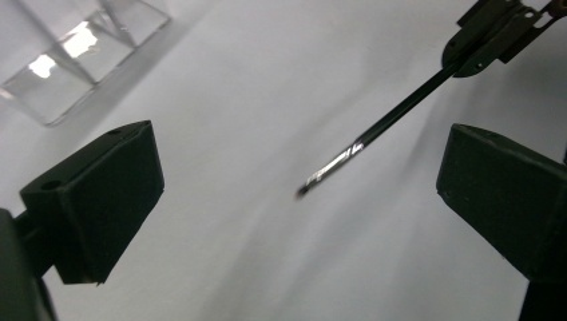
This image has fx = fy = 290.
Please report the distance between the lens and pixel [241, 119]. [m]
approx. 0.205 m
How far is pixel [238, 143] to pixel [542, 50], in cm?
approx. 26.0 cm
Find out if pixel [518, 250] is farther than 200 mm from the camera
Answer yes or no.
no
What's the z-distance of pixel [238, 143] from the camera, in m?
approx. 0.198 m
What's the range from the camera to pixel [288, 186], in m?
approx. 0.187 m
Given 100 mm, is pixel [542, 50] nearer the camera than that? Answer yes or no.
no
